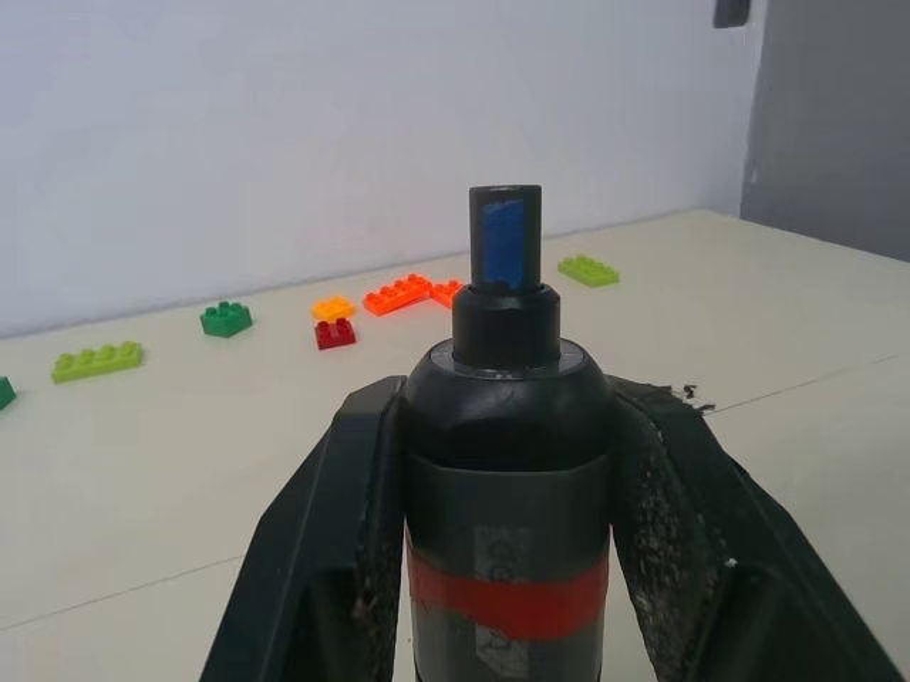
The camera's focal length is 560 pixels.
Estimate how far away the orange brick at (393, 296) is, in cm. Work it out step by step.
Real size ≈ 6.5 cm
Edge pixels: (367, 309), (429, 280)
Size in pixels = √((429 - 367)² + (309 - 280)²) = 68 px
Depth = focal length · real size / size in pixels = 560 · 6.5 / 68 = 53.5 cm
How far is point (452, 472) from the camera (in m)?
0.079
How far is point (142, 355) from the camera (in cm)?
48.3
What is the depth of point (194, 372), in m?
0.442
